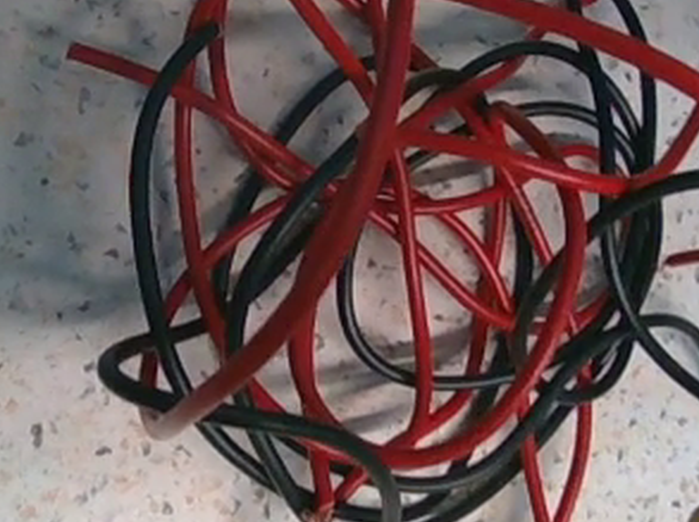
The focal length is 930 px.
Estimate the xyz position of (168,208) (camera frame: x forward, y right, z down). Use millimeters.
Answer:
(177, -35, -10)

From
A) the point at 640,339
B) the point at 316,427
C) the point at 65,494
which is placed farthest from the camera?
the point at 640,339

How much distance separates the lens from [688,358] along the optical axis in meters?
0.242

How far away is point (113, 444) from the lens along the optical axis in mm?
171

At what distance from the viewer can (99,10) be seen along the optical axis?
0.170 metres

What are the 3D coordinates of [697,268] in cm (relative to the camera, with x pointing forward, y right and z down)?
(24.4, 8.7, 0.1)

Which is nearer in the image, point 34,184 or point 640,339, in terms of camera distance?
point 34,184

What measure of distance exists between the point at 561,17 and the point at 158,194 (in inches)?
3.30

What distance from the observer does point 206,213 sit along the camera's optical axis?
180 millimetres

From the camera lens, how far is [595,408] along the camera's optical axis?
0.227m

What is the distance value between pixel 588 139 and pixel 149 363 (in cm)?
12.1

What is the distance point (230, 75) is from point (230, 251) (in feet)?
0.117

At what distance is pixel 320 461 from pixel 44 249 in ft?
0.210

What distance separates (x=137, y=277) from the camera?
0.570 feet

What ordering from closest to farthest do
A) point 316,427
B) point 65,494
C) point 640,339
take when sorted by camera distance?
point 316,427 → point 65,494 → point 640,339

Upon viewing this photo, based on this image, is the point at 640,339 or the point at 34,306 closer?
the point at 34,306

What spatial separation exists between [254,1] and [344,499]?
0.325 ft

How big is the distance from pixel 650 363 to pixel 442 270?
7.2cm

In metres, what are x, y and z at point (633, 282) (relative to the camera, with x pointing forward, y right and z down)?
(0.213, 0.062, 0.004)

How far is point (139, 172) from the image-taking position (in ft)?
0.518

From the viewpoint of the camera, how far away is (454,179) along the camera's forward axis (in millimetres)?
208

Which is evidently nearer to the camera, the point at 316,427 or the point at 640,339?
the point at 316,427

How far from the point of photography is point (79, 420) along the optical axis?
0.168 metres
